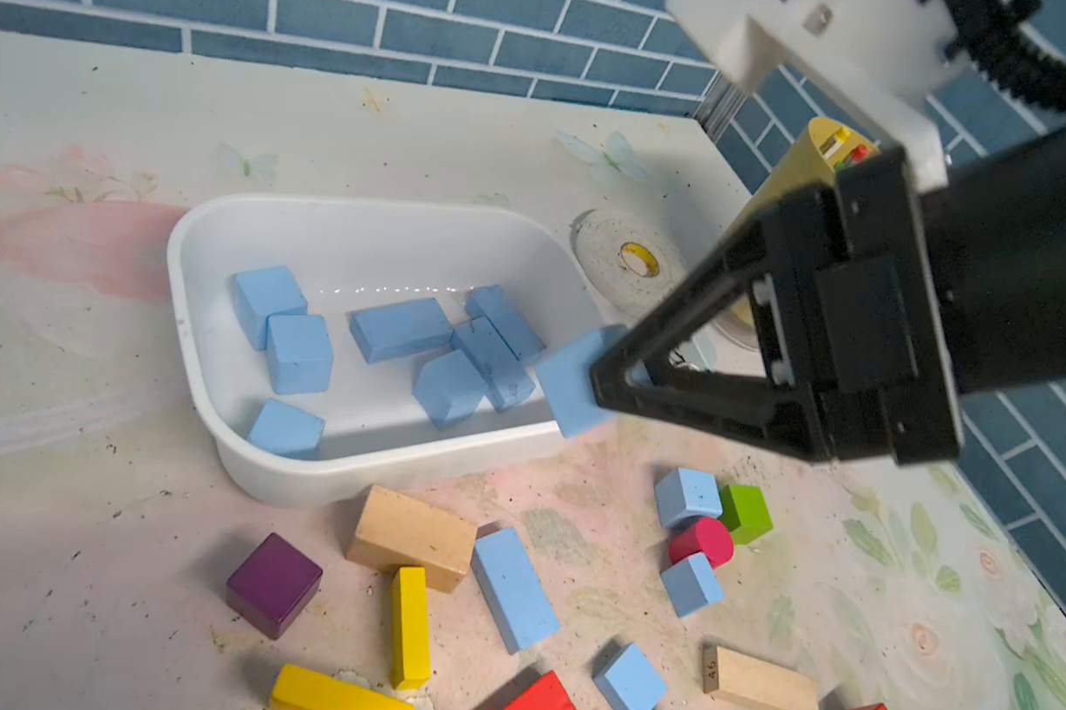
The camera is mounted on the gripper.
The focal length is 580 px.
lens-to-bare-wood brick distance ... 29.5 centimeters
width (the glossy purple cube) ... 3.2 centimeters
